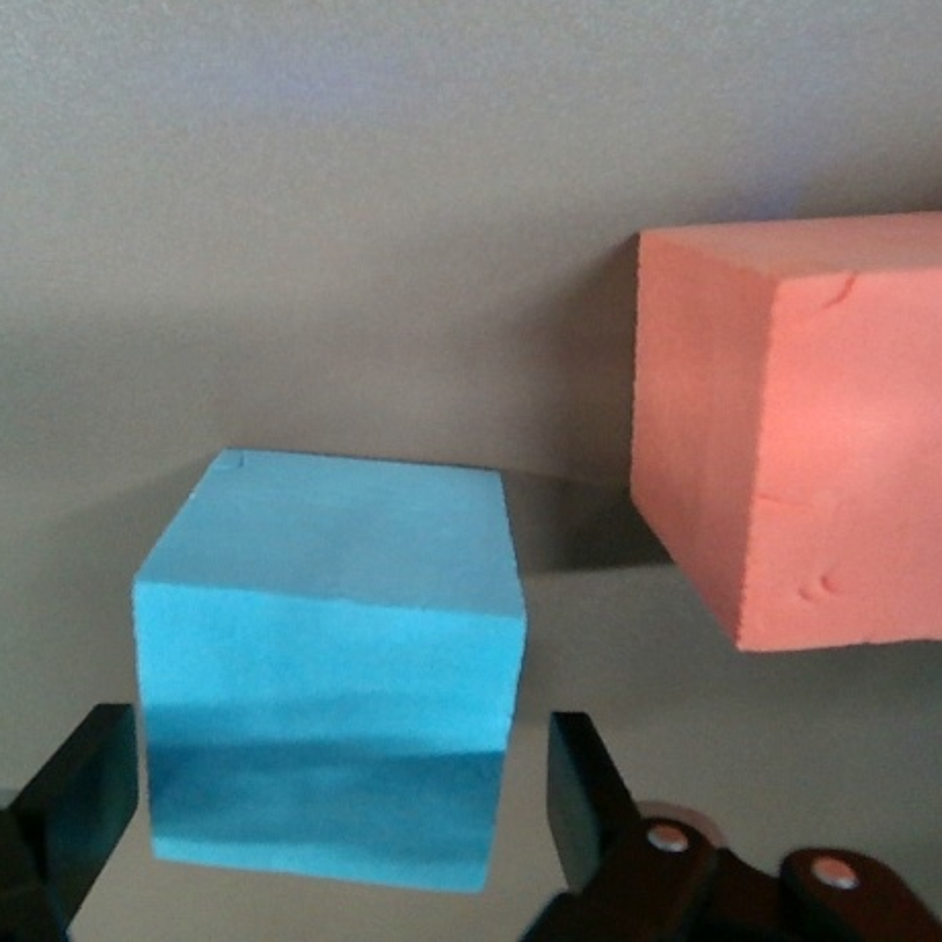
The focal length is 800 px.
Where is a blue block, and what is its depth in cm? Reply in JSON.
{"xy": [333, 618], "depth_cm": 12.0}
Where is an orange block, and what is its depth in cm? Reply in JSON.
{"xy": [840, 429], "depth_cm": 11.0}
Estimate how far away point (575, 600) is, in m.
0.189
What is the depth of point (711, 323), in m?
0.124
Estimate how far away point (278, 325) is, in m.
0.162
